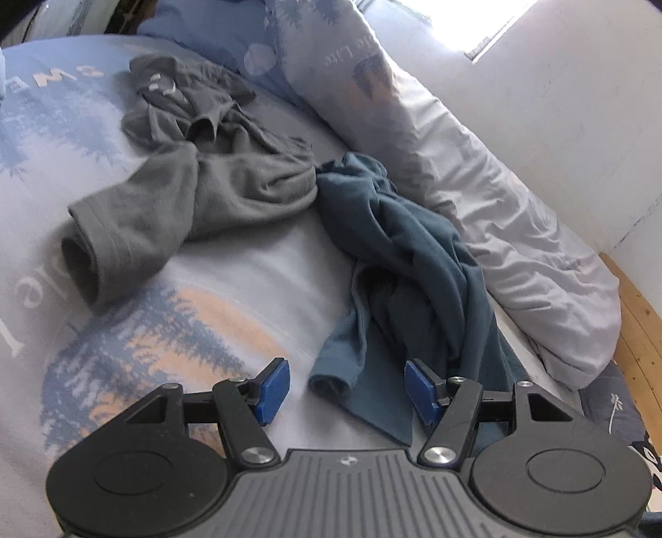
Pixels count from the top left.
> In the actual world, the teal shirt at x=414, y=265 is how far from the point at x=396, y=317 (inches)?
1.7 in
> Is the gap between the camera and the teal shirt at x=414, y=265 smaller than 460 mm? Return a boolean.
true
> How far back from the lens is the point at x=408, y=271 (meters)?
0.245 m
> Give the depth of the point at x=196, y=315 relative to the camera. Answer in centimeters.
16.1 cm
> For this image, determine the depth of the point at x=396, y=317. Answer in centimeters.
23.9 cm
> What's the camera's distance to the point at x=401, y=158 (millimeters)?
542 mm
